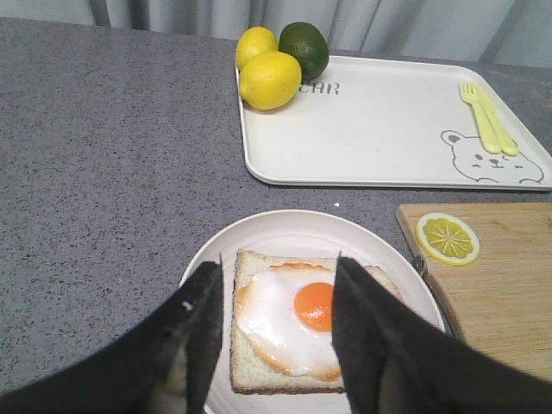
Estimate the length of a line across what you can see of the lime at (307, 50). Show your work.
Actual size ≈ 7.5 cm
Edges: (287, 25), (323, 70)
Apparent size = √((323 − 287)² + (70 − 25)²) = 58 px
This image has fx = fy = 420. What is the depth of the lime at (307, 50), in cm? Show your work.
Depth = focal length × actual size ÷ apparent size = 420 × 7.5 ÷ 58 = 54.3 cm
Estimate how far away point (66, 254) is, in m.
0.34
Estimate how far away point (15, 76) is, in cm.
49.5
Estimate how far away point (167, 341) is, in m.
0.07
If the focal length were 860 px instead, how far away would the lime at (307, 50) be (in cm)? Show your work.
Depth = focal length × actual size ÷ apparent size = 860 × 7.5 ÷ 58 = 111.2 cm
